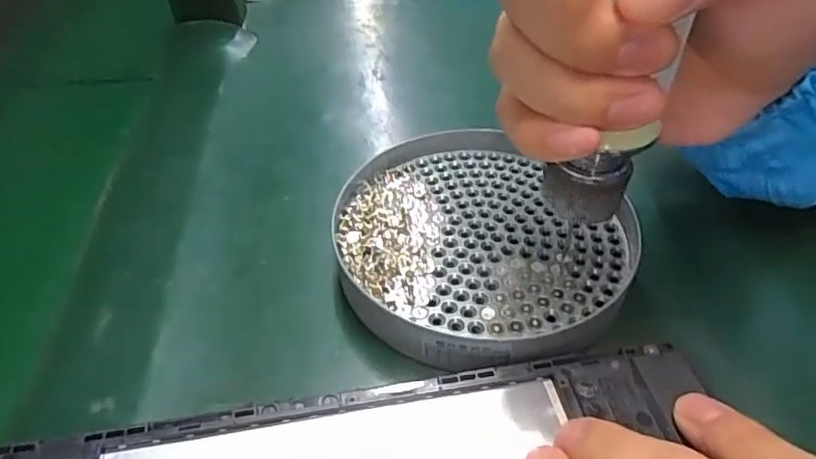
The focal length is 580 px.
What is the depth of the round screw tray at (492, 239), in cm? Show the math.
Edges: (332, 243), (642, 243)
True size ≈ 12.0 cm
Size in the image = 642 - 332 = 310 px
Distance = focal length × true size / size in the image = 580 × 12.0 / 310 = 22.5 cm
